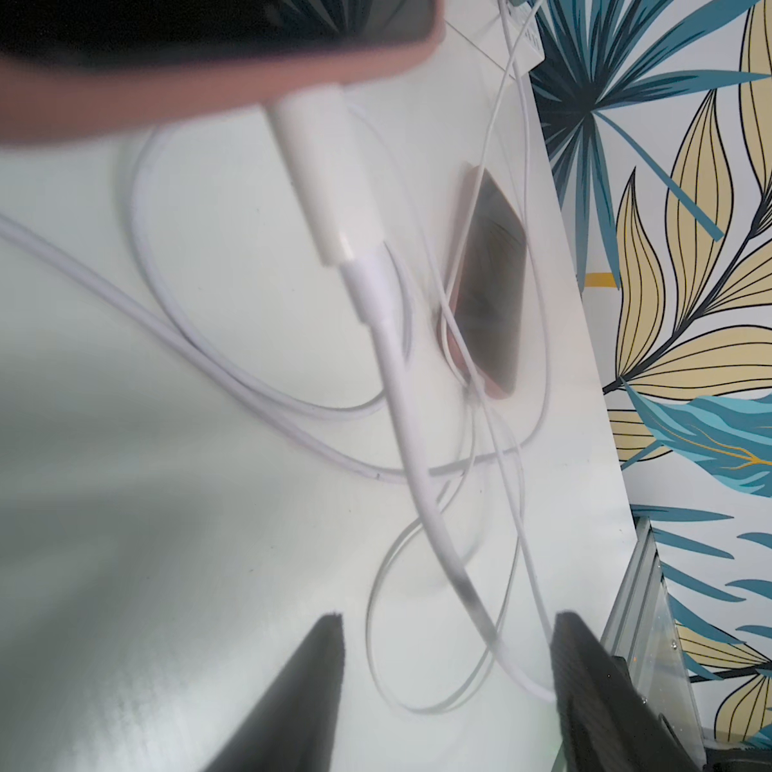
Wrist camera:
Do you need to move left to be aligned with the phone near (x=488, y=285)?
No.
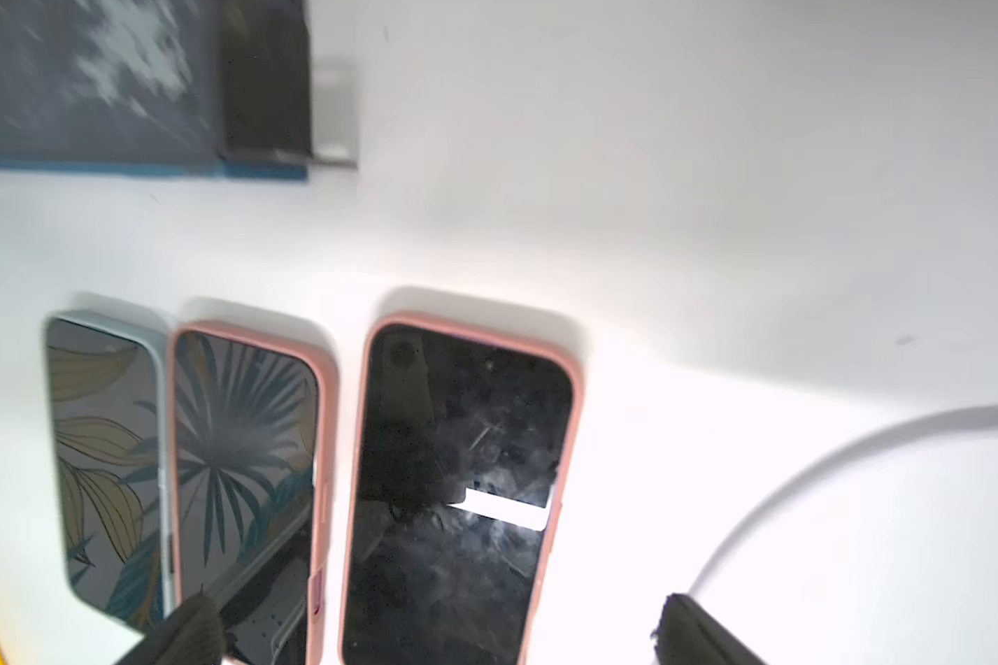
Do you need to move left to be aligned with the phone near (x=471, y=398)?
No.
